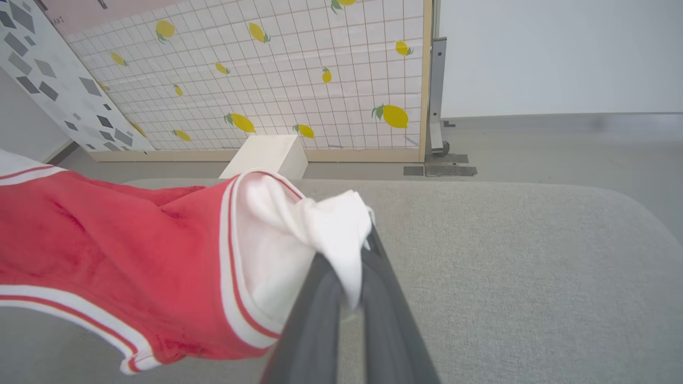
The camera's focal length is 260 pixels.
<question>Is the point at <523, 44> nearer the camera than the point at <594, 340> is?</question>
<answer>nope</answer>
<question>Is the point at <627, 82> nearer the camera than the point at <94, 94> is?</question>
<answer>yep</answer>
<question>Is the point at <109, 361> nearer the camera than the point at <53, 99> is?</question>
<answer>yep</answer>
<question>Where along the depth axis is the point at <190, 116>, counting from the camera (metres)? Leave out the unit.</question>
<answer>1.074</answer>
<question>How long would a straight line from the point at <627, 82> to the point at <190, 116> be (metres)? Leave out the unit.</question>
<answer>1.586</answer>
